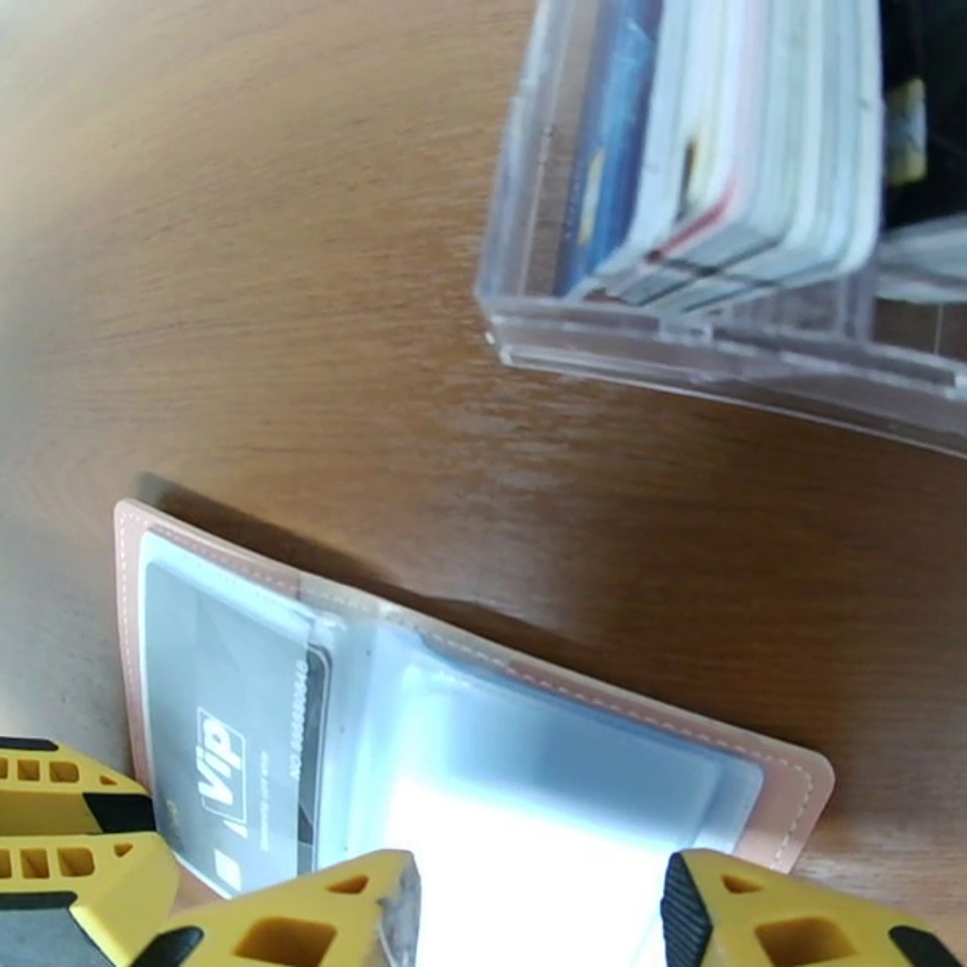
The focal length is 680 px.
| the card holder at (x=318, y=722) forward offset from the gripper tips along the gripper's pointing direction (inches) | 1.3 |
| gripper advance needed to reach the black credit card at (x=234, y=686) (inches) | 1.6 |
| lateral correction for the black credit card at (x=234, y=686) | left |
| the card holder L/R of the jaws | left |
